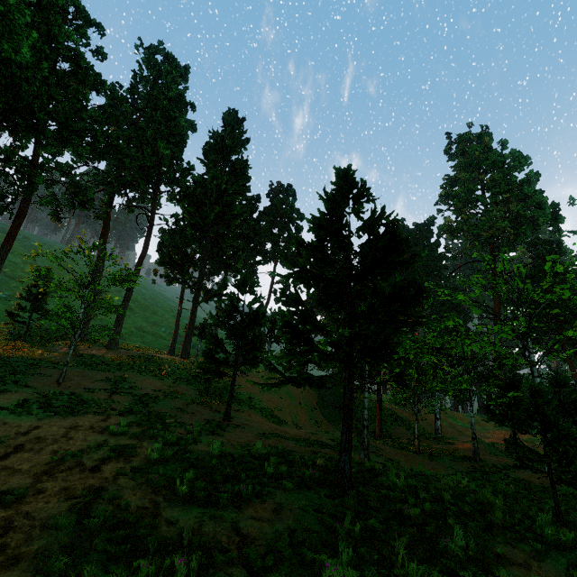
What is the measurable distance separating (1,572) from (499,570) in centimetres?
730

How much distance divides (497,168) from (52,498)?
66847 millimetres

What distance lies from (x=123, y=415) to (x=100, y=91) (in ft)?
118

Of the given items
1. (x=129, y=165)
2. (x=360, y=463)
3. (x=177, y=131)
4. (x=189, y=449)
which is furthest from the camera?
(x=177, y=131)

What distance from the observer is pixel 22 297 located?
25.5 meters

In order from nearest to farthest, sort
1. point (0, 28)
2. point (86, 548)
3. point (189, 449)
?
1. point (86, 548)
2. point (189, 449)
3. point (0, 28)

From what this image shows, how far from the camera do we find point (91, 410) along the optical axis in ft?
44.0

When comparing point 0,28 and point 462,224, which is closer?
point 0,28

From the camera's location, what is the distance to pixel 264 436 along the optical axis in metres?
14.1

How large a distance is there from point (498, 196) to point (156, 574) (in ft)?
193

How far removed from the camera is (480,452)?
2067 centimetres

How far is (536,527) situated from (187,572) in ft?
24.5

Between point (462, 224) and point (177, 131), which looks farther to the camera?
point (462, 224)

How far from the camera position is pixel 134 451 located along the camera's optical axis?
26.9 ft

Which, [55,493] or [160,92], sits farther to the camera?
[160,92]

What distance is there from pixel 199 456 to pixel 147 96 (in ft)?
119

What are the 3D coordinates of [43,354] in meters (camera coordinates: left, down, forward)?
(16.74, 4.53, 19.73)

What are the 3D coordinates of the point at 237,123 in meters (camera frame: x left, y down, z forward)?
(6.96, -22.47, 39.41)

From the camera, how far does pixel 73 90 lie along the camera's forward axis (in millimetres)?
22719

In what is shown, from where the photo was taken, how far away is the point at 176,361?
27375 mm

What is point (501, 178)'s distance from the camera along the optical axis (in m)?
47.6

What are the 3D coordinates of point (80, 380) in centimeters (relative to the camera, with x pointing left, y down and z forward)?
(1230, 547, 1708)

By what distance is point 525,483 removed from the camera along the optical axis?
13289 mm
